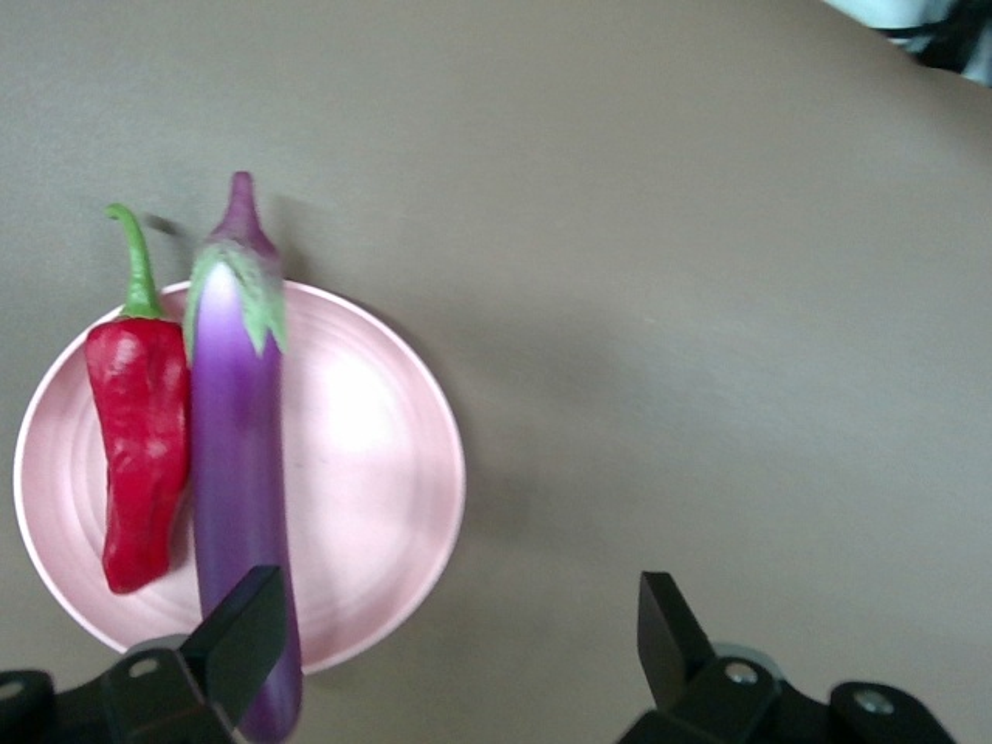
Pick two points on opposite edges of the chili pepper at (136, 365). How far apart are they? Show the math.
Real size ≈ 16.7 cm
Edge pixels: (123, 207), (155, 576)
Size in the image = √((155 − 123)² + (576 − 207)²) = 370 px
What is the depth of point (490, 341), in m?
0.315
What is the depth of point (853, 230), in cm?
34.3
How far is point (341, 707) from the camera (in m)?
0.328
